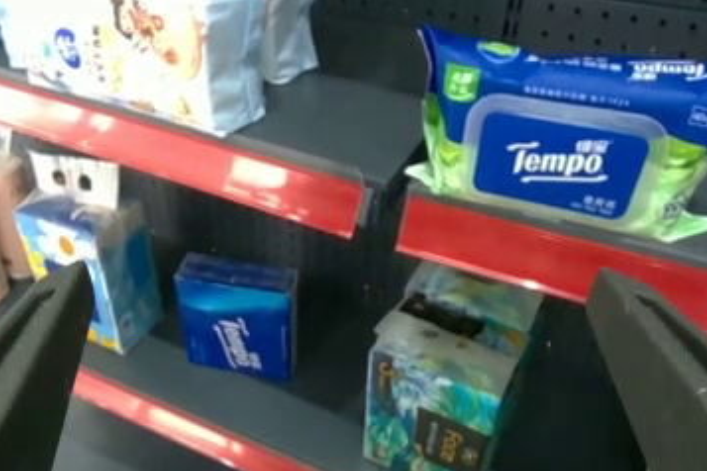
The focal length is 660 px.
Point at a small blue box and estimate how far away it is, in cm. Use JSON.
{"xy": [238, 317], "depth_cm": 84.0}
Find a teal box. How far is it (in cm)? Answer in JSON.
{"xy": [444, 386], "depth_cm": 62.9}
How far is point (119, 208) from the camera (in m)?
0.836
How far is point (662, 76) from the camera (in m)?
0.371
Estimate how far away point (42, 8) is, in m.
0.549
